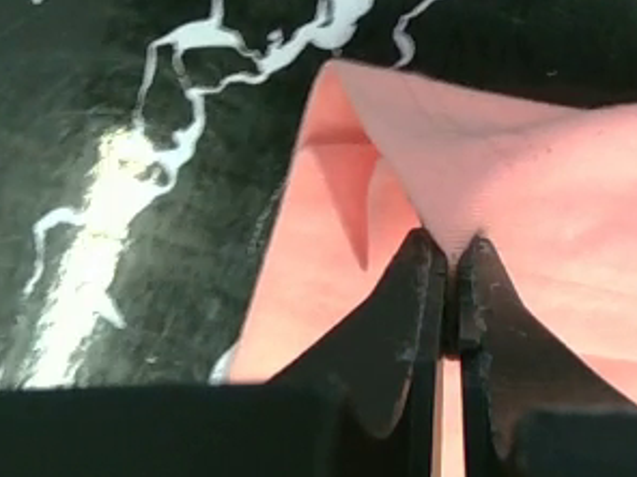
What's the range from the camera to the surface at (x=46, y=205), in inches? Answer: 8.5
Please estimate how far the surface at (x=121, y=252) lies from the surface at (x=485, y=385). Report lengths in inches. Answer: 5.9
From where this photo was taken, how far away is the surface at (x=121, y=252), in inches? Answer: 8.7
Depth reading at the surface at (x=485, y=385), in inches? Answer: 3.3
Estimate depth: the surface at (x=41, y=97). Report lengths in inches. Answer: 8.3
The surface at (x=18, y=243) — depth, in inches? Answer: 8.6
